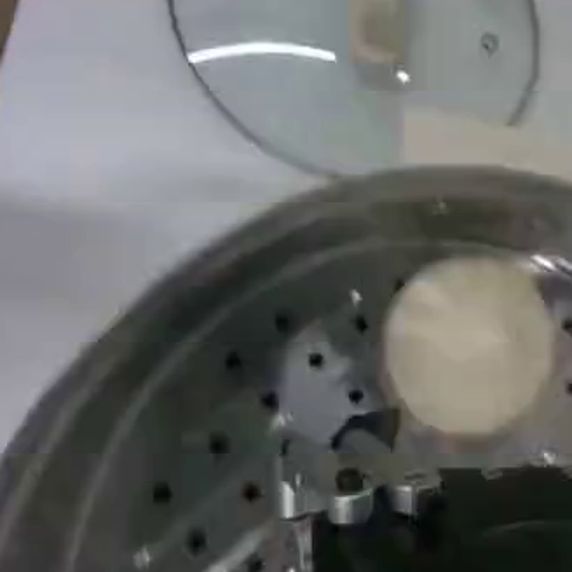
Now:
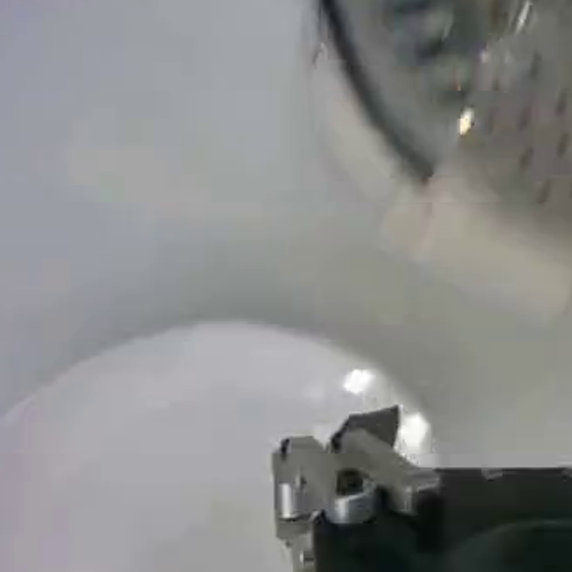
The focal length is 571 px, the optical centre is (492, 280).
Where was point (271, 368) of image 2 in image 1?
out of view
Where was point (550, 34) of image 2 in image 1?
out of view
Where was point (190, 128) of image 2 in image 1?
out of view
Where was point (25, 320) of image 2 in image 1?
out of view
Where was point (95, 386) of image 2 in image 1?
out of view
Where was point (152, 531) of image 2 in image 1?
out of view
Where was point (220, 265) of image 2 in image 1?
out of view
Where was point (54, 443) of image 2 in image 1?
out of view
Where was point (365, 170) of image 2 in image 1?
out of view
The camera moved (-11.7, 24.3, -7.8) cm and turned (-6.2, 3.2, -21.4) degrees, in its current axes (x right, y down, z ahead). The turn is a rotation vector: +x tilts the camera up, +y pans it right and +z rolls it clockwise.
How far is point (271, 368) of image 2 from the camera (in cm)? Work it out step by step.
Same point in image 1: out of view, so can't triangulate
Estimated depth ~ 38.5 cm
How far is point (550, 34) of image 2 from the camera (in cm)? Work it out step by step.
Same point in image 1: out of view, so can't triangulate
Estimated depth ~ 32.2 cm
